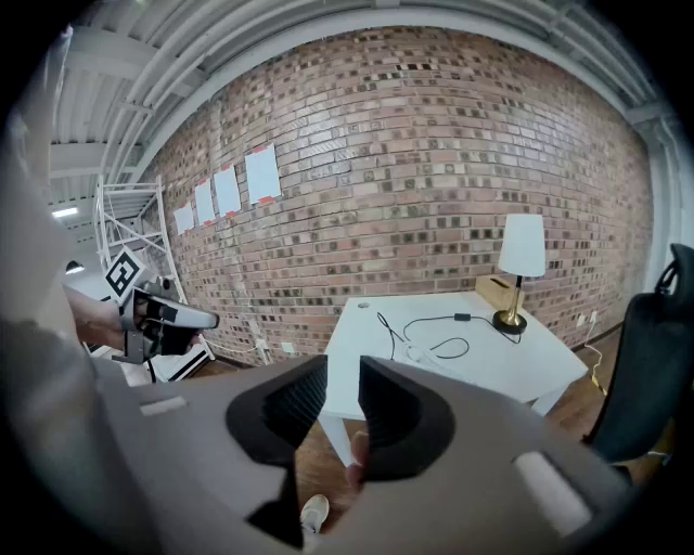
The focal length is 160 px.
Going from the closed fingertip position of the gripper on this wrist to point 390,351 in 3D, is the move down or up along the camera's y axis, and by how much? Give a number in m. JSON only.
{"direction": "down", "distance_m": 0.179}

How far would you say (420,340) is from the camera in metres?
0.48

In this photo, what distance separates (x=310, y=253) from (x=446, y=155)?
2.667ft

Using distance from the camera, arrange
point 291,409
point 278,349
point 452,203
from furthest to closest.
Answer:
point 278,349 → point 452,203 → point 291,409

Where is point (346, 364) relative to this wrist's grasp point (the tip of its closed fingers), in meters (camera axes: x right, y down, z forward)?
(0.010, 0.206, 0.334)

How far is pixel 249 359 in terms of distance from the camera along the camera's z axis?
1290 mm

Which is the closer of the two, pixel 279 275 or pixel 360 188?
pixel 360 188

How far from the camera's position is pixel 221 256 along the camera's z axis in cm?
99.8

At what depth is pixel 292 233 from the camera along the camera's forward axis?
83.6cm

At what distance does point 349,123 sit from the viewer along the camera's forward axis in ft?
1.99

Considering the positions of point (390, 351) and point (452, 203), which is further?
point (452, 203)

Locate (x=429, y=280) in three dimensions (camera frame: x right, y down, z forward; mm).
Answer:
(420, 22, 759)

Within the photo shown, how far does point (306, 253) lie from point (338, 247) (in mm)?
182

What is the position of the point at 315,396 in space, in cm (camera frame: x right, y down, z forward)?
(-1.8, 7.2, 8.4)

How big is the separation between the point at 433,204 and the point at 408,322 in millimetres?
528

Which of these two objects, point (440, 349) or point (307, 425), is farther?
point (440, 349)

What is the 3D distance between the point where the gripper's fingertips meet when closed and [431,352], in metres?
0.39

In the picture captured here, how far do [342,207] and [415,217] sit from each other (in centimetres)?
34.6

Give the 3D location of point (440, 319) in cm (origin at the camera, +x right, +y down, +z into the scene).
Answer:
(36.6, 16.7, 56.6)

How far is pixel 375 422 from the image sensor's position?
0.08 metres

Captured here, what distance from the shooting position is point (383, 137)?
60.3cm

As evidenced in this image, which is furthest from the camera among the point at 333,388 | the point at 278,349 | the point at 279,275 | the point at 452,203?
the point at 278,349

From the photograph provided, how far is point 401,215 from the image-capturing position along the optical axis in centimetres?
69.9

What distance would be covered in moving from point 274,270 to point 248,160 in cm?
67.2

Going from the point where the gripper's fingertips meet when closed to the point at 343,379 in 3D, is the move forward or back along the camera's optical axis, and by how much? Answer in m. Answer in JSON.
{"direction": "forward", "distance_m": 0.282}

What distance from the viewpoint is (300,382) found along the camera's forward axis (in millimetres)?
72

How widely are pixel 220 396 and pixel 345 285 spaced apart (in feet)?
2.70
